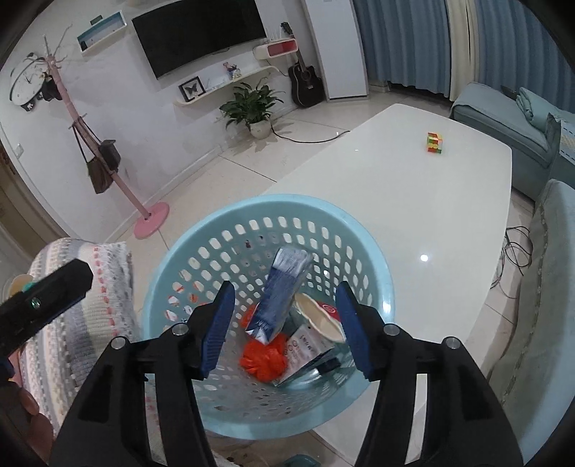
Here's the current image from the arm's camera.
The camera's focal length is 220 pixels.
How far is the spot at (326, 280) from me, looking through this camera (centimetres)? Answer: 33.2
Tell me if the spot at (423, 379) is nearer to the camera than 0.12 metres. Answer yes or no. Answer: no
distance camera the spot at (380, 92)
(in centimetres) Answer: 206.4
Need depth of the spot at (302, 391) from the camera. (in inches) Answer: 11.3
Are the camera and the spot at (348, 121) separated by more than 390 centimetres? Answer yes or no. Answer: no
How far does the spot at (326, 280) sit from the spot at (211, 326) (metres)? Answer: 0.271
